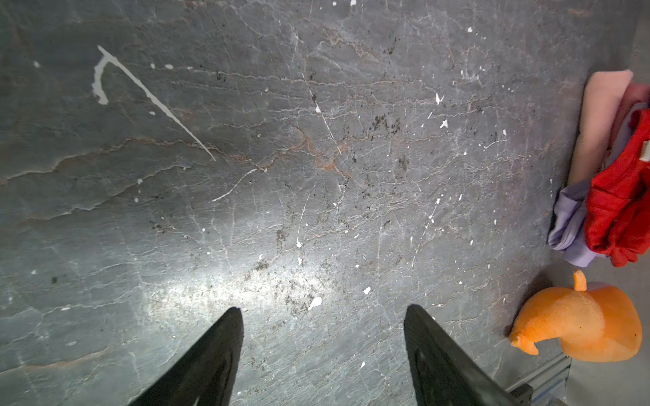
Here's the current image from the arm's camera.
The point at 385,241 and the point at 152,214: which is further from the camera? point at 385,241
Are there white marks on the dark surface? Yes, there are several.
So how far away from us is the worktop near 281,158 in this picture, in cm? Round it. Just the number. 16
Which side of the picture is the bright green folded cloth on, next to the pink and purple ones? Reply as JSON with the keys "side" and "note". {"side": "right", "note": "The cloth next to the pink and purple ones is red, not bright green."}
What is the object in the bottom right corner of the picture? An orange stuffed toy
